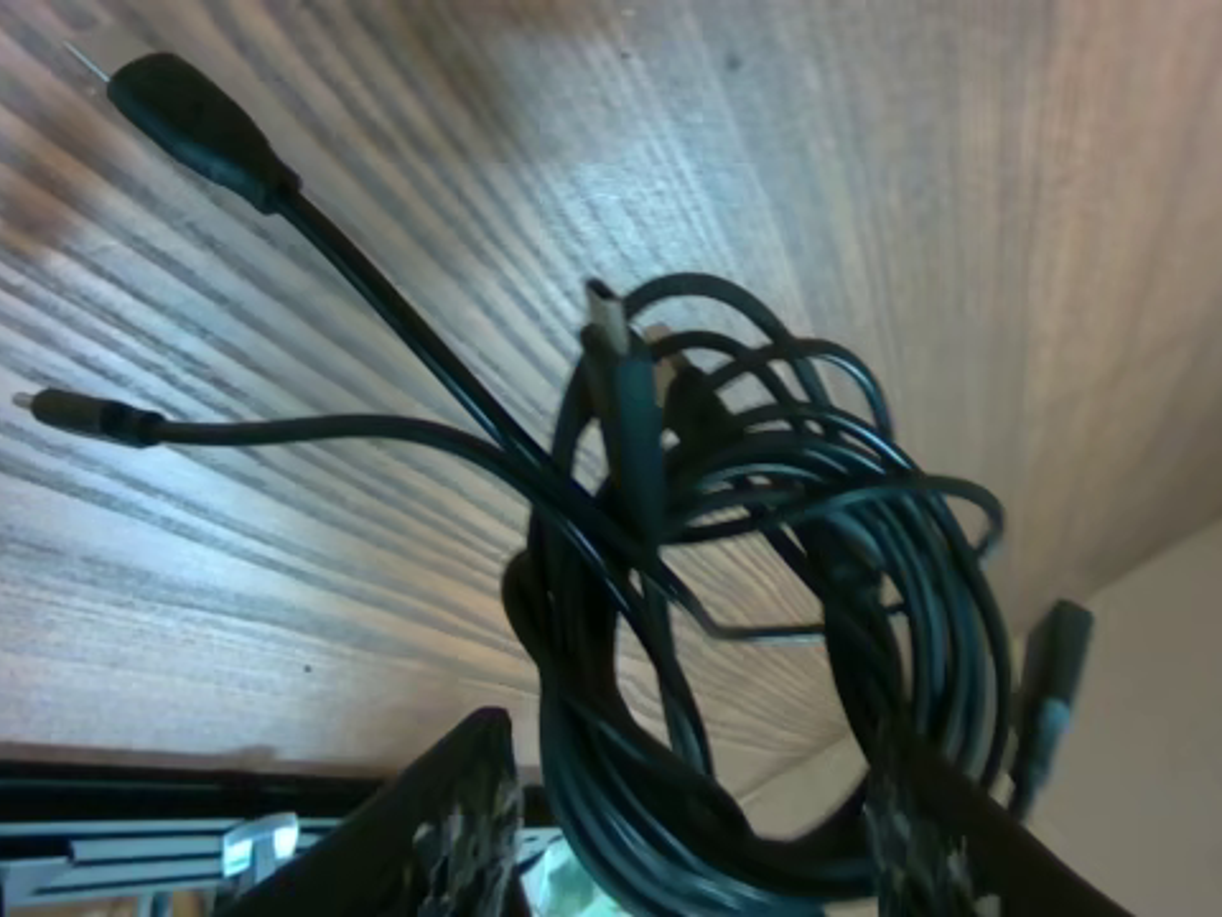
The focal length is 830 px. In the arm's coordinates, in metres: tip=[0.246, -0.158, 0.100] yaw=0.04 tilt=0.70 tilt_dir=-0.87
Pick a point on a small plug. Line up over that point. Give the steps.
Small plug: at (77, 419)
Going straight down, the gripper lands at: (415, 178)
Gap right in the picture ≈ -0.074 m
Gap up in the picture ≈ -0.026 m
Picture right, in the arm's axes = (cos(yaw), sin(yaw)) = (cos(0.04), sin(0.04)) = (0.999, 0.040)
Picture up, in the arm's axes = (-sin(yaw), cos(yaw)) = (-0.040, 0.999)
Move = gap right × picture right + gap up × picture up = -0.074 × (0.999, 0.040) + (-0.026) × (-0.040, 0.999) = (-0.073, -0.029) m
Goal = tip + move = (0.246, -0.158) + (-0.073, -0.029) = (0.173, -0.187) m
Distance to move = √((-0.073)² + (-0.029)²) = 0.079 m
Already lined up (within 0.02 m)? 0.079 ≥ 0.02, so no
